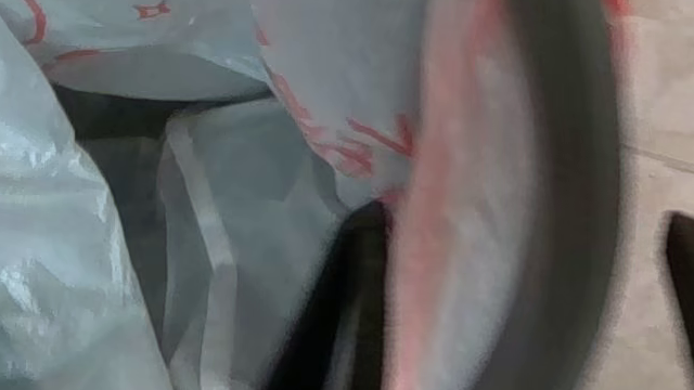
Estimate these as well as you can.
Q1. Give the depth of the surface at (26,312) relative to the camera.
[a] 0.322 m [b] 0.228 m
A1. [b]

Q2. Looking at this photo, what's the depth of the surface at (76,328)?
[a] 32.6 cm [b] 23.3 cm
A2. [b]

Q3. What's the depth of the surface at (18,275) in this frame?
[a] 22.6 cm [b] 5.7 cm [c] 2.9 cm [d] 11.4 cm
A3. [a]

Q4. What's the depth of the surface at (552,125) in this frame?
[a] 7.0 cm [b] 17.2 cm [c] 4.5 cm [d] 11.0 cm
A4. [d]

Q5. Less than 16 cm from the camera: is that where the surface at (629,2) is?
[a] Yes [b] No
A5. [b]

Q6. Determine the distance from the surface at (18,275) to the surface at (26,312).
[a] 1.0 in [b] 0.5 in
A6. [b]

